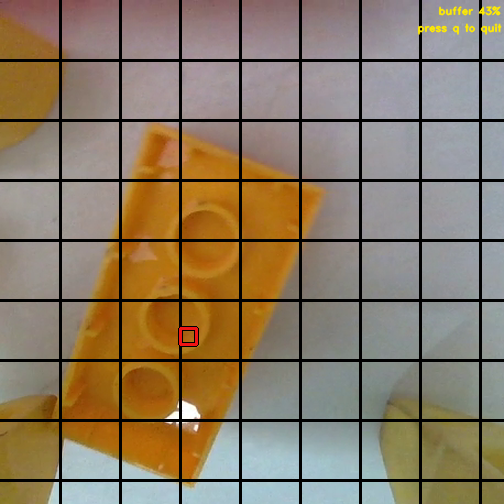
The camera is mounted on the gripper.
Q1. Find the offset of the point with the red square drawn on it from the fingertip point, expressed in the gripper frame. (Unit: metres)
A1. 0.01 left; 0.02 up; 0.00 back

